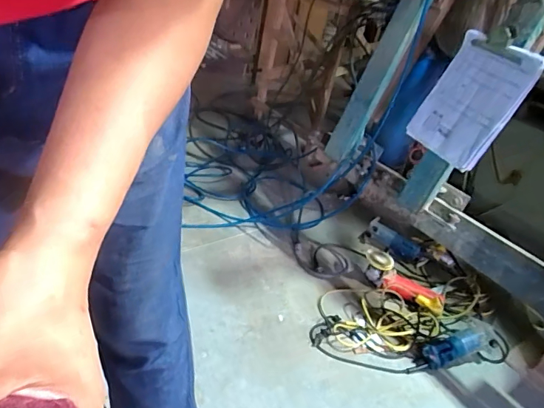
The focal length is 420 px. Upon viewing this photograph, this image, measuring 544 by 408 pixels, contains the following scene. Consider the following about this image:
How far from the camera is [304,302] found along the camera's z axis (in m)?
1.35

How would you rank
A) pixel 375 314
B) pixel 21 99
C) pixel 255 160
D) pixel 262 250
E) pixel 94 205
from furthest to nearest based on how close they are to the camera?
pixel 255 160, pixel 262 250, pixel 375 314, pixel 21 99, pixel 94 205

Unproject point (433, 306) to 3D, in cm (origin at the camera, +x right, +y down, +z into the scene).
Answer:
(50.1, 31.8, 133.0)

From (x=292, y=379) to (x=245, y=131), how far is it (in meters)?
1.38

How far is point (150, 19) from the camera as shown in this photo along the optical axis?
29.2 cm

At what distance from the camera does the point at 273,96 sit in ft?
7.21

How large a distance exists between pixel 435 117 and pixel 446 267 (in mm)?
619

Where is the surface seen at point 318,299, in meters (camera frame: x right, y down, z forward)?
(0.148, 0.308, 1.365)

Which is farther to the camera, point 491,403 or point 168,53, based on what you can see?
point 491,403

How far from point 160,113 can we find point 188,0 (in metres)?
0.08

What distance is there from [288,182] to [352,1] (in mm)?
770

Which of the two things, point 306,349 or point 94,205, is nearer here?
point 94,205

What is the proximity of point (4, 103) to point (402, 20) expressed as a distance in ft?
3.47

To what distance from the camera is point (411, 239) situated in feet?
5.21

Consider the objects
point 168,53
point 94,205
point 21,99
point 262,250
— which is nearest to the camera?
point 94,205

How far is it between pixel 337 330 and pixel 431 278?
0.45 metres

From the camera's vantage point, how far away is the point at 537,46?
2.987 feet

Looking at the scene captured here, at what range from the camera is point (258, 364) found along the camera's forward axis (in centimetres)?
112.8

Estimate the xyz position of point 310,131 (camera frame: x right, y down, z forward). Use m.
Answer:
(0.188, -0.355, 2.071)

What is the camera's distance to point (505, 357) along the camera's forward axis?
47.62 inches

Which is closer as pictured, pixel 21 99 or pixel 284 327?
pixel 21 99

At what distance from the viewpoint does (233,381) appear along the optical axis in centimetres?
106.6

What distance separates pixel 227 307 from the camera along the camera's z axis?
127.8 centimetres
